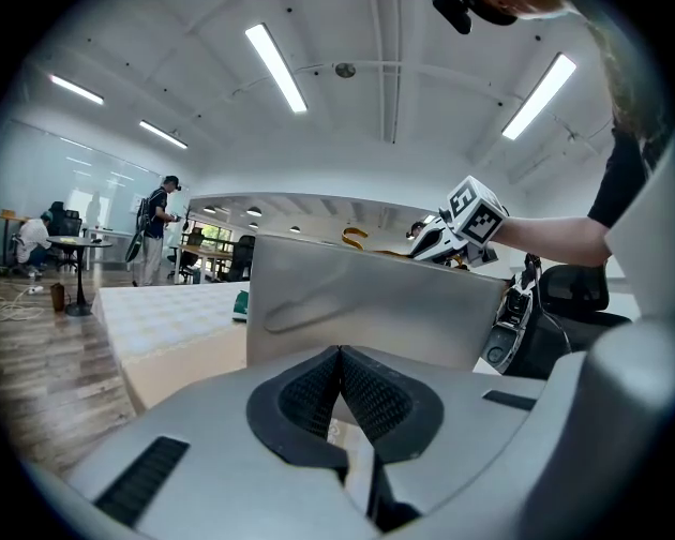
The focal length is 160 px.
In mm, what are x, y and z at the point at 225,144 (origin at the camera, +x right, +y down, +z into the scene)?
(-3295, -3697, 3467)

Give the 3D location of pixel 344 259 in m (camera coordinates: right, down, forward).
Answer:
(0.008, -0.011, 0.176)

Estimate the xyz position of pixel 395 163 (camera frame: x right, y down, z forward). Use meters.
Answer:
(1.174, -2.150, 2.809)

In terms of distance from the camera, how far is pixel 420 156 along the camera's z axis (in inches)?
105.57

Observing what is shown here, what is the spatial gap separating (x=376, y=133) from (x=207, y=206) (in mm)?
6029

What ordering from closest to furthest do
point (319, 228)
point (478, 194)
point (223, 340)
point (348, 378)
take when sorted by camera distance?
point (348, 378) → point (478, 194) → point (223, 340) → point (319, 228)

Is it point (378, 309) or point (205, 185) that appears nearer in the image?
point (378, 309)

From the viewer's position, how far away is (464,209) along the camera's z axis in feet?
0.618

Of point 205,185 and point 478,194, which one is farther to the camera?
point 205,185

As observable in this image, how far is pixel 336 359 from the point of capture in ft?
0.332

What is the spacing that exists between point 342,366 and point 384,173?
140.10 inches

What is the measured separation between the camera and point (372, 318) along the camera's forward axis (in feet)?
0.560

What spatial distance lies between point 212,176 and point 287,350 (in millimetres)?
5846

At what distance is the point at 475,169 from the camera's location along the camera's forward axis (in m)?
2.451

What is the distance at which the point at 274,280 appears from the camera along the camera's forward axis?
20.3 cm

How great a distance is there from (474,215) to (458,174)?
380.0cm

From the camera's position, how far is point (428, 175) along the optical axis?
106.75 inches

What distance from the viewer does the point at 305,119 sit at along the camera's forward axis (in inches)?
105.49

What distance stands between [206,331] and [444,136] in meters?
4.152

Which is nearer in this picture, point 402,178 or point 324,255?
point 324,255

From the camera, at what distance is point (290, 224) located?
6.197 meters

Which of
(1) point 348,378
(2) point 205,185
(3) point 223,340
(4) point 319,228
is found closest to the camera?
(1) point 348,378

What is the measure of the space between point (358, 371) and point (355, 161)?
145.62 inches
